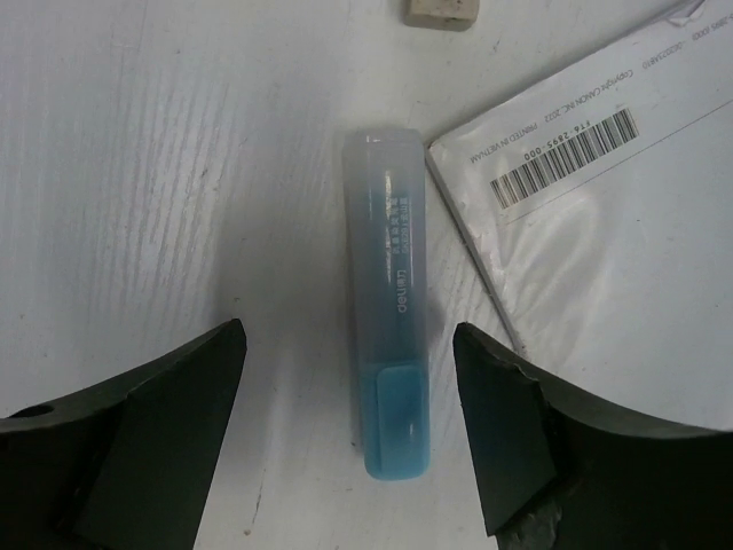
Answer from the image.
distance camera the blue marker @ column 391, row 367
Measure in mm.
144
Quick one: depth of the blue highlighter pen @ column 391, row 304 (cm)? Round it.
14
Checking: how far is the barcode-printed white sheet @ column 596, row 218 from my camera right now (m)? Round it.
0.15
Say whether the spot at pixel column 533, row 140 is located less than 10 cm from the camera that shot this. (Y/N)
N
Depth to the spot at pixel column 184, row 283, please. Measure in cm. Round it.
14
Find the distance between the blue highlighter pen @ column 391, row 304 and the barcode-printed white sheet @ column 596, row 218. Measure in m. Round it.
0.08
